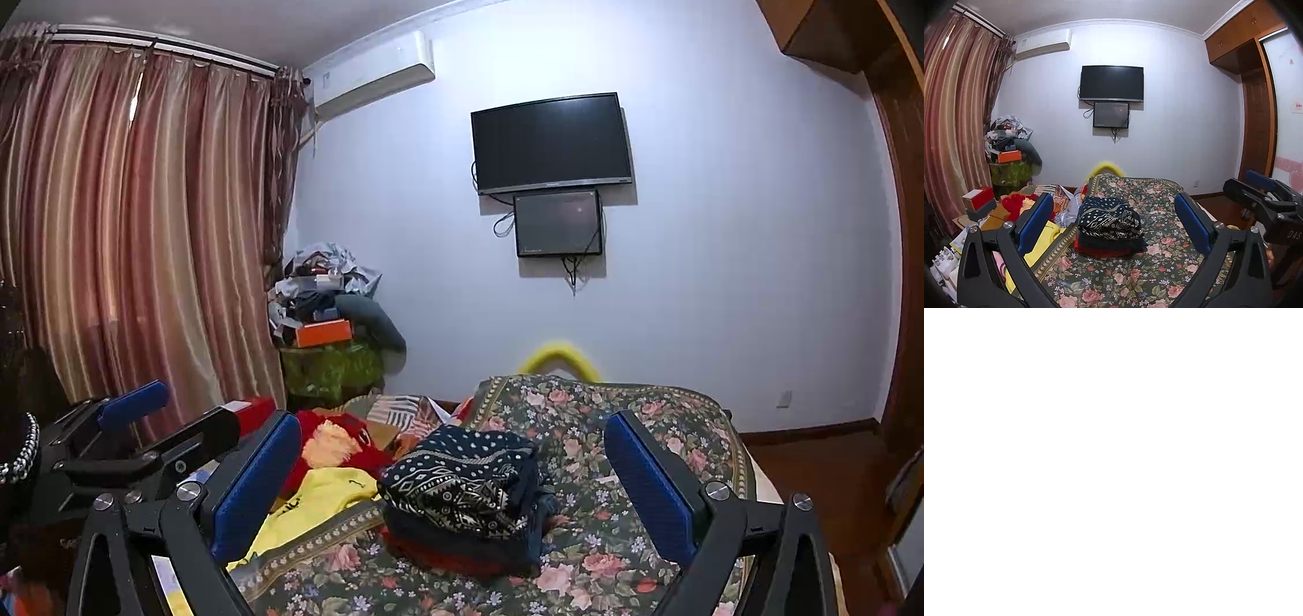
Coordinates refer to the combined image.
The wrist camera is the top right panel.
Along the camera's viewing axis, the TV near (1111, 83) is 59.2 inches out.
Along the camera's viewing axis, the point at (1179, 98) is 63.0 inches out.
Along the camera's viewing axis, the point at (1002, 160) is 46.1 inches out.
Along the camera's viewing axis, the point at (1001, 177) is 49.5 inches out.
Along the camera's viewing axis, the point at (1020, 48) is 52.0 inches out.
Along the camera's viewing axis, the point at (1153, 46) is 57.9 inches out.
